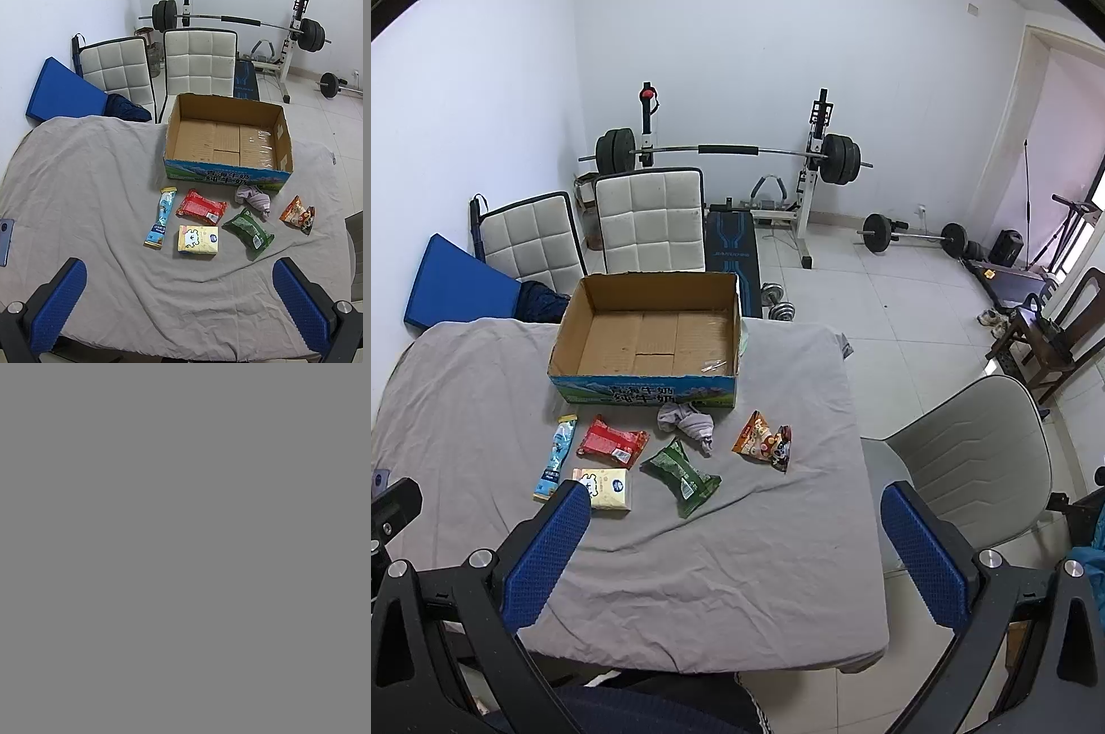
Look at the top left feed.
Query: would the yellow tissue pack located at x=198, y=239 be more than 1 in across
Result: yep
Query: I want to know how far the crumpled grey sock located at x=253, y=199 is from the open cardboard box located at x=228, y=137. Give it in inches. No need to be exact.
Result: I'd say 8 in.
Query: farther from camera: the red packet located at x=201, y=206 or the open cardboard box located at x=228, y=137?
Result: The open cardboard box lies farther out.
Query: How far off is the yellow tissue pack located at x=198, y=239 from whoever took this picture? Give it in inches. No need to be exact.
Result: The depth is 17 in.
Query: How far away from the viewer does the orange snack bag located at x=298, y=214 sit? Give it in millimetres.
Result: Somewhere near 465 mm.
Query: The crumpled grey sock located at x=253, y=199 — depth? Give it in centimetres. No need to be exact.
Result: Close to 48 cm.
